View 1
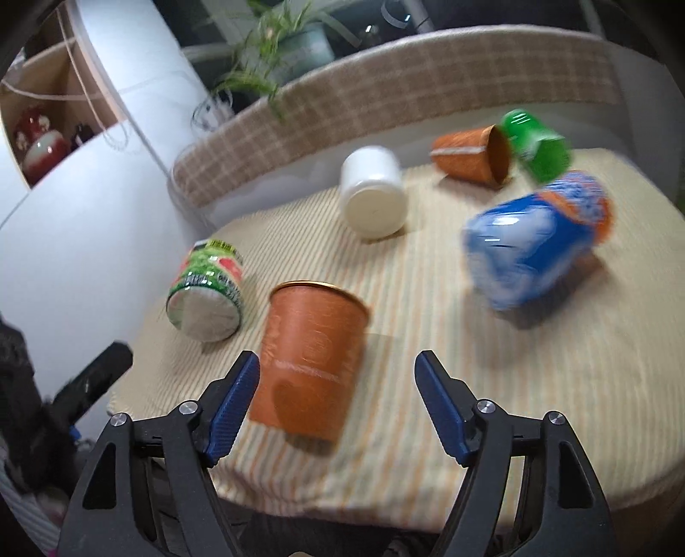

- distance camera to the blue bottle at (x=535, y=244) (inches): 4
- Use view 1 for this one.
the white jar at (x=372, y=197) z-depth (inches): 9
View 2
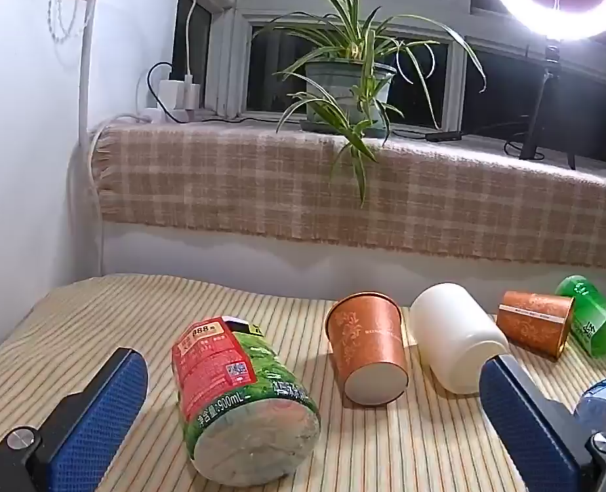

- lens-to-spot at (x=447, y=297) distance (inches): 14
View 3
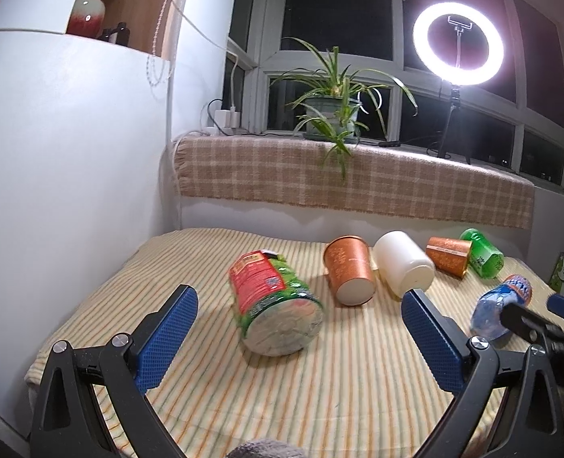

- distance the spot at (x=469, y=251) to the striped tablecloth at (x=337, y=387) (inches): 13
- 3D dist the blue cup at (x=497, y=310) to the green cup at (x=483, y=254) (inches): 8
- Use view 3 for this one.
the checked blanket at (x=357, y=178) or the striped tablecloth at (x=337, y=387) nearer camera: striped tablecloth
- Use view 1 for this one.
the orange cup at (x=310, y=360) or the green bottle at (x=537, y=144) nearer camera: orange cup
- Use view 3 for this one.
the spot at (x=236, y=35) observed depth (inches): 36
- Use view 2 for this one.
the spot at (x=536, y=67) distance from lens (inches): 43
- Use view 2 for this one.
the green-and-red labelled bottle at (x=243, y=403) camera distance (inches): 8
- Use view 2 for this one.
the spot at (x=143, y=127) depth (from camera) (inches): 21
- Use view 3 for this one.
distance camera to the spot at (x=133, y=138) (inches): 16
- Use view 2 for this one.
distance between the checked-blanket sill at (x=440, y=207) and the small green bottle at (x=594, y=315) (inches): 9
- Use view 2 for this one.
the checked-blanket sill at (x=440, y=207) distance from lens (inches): 19
